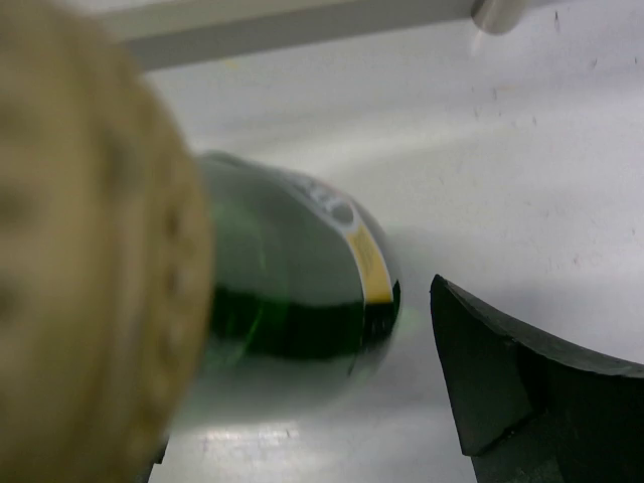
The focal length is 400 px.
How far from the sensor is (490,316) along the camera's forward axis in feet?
0.338

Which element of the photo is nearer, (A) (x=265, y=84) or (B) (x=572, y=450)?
(B) (x=572, y=450)

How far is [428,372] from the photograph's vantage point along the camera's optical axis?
181 millimetres

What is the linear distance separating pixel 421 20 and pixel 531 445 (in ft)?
0.661

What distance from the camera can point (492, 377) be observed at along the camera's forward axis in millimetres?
91

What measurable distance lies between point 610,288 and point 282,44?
0.201 metres

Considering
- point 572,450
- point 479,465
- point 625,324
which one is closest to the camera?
point 572,450

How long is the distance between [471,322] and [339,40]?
165mm

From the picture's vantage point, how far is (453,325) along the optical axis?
12.1 cm

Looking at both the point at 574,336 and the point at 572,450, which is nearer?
the point at 572,450

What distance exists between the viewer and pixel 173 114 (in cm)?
19.9

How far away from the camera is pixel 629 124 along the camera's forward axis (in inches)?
7.49

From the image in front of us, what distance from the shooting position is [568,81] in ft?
0.640

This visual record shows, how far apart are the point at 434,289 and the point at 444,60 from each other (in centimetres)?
12.4

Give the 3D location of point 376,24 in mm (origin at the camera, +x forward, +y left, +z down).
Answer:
(206, -24, -112)

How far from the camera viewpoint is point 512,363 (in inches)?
3.15

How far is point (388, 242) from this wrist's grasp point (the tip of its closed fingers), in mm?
56

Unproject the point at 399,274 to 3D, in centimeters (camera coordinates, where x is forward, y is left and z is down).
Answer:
(18.8, -3.3, 1.6)

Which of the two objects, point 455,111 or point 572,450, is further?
point 455,111

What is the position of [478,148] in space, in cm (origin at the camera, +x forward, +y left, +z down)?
(19.4, -7.3, -4.5)

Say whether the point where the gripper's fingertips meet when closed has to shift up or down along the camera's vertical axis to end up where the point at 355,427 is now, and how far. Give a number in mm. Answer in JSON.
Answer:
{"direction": "down", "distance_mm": 67}

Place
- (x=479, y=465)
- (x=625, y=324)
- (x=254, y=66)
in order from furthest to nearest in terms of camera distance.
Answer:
(x=254, y=66) > (x=625, y=324) > (x=479, y=465)

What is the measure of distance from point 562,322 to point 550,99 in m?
0.109

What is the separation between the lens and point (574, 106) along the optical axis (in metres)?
0.193

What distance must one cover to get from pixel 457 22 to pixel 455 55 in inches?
0.74

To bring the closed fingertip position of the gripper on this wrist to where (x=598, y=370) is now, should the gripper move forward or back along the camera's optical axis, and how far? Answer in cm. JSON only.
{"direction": "back", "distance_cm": 8.7}

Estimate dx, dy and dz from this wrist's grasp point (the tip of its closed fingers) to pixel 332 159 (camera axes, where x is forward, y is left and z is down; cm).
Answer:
(4.9, -0.7, -5.8)
